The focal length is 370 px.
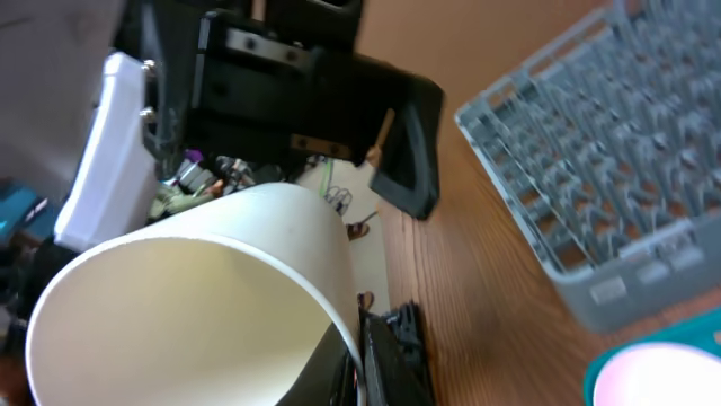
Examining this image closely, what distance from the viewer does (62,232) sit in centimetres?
30.3

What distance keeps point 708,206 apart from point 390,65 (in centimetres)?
47.0

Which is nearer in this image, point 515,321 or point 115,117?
point 115,117

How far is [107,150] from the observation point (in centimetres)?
28.0

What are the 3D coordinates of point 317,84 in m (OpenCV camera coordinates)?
(-0.020, -0.059, 0.183)

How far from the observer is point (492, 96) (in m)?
0.751

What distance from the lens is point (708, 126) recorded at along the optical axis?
47.9 centimetres

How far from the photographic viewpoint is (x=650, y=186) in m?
0.488

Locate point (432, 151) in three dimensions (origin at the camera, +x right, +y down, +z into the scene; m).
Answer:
(0.033, -0.022, 0.159)

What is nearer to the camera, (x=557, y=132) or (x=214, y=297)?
(x=214, y=297)

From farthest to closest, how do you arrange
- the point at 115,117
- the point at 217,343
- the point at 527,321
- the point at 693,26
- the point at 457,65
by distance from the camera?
the point at 457,65 > the point at 693,26 > the point at 527,321 > the point at 115,117 > the point at 217,343

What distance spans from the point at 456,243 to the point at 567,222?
19.9cm

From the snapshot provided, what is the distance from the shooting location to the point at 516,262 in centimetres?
56.7

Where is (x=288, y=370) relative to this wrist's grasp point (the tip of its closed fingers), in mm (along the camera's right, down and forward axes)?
(-22, 21, 25)

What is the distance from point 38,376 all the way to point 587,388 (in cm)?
47.2

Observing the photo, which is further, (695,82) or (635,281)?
(695,82)

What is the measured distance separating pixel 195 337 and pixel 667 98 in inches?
27.51

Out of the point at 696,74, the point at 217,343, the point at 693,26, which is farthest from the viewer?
the point at 693,26

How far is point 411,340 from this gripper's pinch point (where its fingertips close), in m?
0.520

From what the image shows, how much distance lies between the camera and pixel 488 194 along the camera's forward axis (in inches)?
27.94

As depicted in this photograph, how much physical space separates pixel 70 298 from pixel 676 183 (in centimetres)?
61.2

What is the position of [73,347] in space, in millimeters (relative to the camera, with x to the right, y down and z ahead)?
(-66, 34, 84)

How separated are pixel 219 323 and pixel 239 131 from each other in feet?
0.331

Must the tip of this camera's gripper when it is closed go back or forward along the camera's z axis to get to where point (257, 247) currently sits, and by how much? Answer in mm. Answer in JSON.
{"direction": "back", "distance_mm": 23}

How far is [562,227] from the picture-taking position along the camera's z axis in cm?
53.0

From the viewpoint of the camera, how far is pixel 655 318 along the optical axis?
1.312 ft

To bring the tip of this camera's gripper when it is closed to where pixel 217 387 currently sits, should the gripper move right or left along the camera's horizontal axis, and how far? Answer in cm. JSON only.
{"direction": "left", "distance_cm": 4.3}
